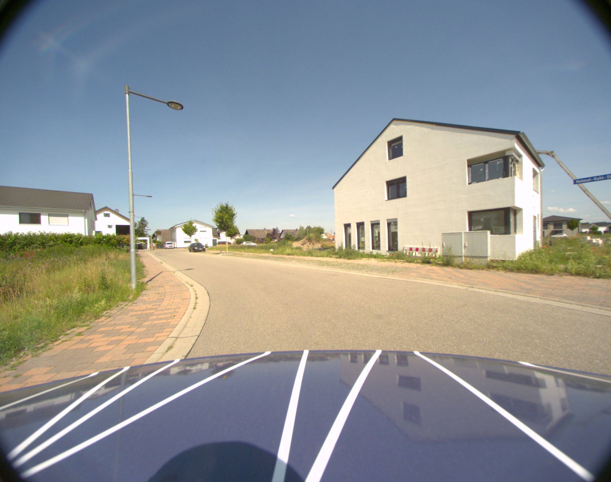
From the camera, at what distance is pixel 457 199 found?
11950 mm

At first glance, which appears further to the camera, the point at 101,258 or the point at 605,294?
the point at 101,258

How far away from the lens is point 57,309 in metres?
4.71

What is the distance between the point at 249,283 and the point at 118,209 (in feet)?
204

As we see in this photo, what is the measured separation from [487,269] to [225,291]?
9473 millimetres

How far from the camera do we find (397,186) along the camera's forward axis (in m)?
15.0

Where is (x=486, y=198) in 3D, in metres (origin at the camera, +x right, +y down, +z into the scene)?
(9.18, -2.29, 10.94)

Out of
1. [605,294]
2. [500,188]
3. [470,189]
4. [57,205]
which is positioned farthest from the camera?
[57,205]

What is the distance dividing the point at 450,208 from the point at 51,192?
47.0m

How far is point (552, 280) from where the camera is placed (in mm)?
6430

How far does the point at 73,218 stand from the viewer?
26.9 meters

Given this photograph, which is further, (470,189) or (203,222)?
(203,222)

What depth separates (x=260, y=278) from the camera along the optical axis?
9.12 meters

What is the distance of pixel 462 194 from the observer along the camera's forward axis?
1178cm

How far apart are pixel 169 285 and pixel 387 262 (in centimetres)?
1018

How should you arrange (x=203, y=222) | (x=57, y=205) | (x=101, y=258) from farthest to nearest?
(x=203, y=222), (x=57, y=205), (x=101, y=258)

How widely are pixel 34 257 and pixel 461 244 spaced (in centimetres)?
2457

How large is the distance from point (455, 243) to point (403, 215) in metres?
6.16

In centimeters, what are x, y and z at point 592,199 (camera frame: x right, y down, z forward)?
(1498, -228, 1126)

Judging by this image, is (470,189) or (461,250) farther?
(470,189)

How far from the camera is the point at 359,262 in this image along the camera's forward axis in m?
12.5

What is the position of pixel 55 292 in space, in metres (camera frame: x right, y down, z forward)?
(-7.08, 1.39, 6.04)

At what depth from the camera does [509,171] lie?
10.4 m
